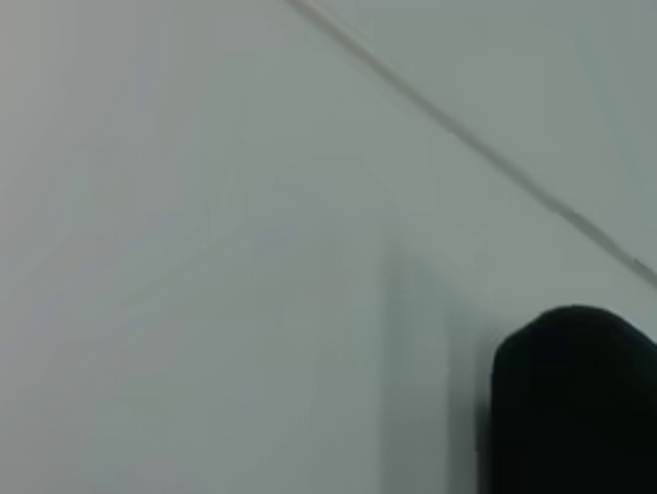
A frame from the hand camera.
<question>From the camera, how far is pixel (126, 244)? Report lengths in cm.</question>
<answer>That's 22.7 cm.</answer>
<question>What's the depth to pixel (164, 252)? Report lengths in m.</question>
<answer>The camera is 0.233 m from pixel (164, 252).</answer>
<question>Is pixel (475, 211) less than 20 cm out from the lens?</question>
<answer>No</answer>
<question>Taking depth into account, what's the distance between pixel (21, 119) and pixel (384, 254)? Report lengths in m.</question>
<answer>roughly 0.082 m</answer>
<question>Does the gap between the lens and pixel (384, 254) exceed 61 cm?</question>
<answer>No</answer>
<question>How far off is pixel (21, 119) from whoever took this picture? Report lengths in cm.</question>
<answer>Its depth is about 22.4 cm.</answer>
